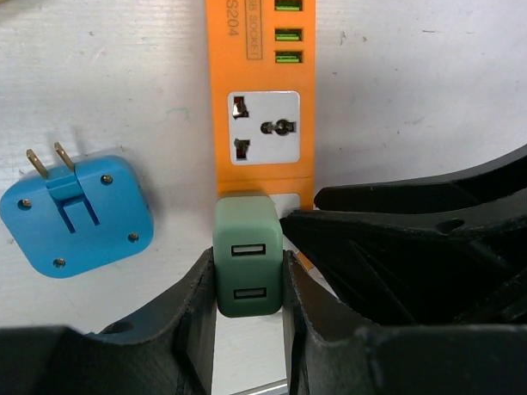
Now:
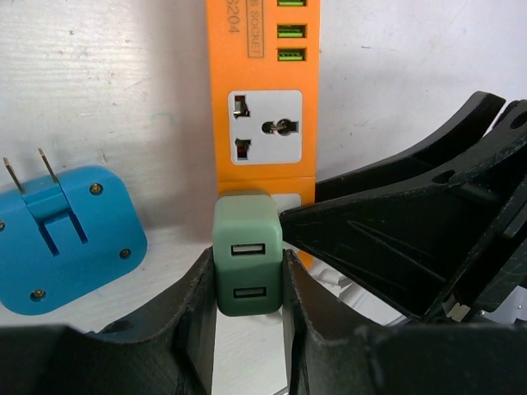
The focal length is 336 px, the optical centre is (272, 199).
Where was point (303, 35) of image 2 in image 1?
[300, 39]
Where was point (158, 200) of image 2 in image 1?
[172, 189]
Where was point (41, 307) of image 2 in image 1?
[63, 272]
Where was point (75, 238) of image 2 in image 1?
[88, 220]
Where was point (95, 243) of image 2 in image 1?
[106, 226]
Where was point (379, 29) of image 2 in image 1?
[451, 8]
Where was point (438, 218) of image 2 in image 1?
[427, 264]
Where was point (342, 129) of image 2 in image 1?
[387, 127]
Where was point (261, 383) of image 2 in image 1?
[271, 367]
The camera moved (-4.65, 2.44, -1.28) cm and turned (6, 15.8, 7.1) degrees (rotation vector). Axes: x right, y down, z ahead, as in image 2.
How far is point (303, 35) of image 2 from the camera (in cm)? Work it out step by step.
Same point in image 1: (300, 39)
Lens distortion: small
With the camera's turn undone = (300, 39) rotated by (-6, -15.8, -7.1) degrees = (190, 81)
Disparity in x = 190 - 303 = -113 px
Pixels from centre = 190 - 272 = -82 px
Depth = (focal length · move right - pixels from centre · move ahead) / disparity = (336 · (-4.65) - (-82) · (-1.28)) / (-113) = (-1562.4 - 104.96) / (-113) = -1667.36 / (-113) = 14.8 cm
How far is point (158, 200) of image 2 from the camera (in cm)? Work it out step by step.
Same point in image 1: (172, 189)
Lens distortion: small
With the camera's turn undone = (172, 189) rotated by (-6, -15.8, -7.1) degrees = (60, 246)
Disparity in x = 60 - 158 = -98 px
Pixels from centre = 60 - 272 = -212 px
Depth = (focal length · move right - pixels from centre · move ahead) / disparity = (336 · (-4.65) - (-212) · (-1.28)) / (-98) = (-1562.4 - 271.36) / (-98) = -1833.76 / (-98) = 18.7 cm
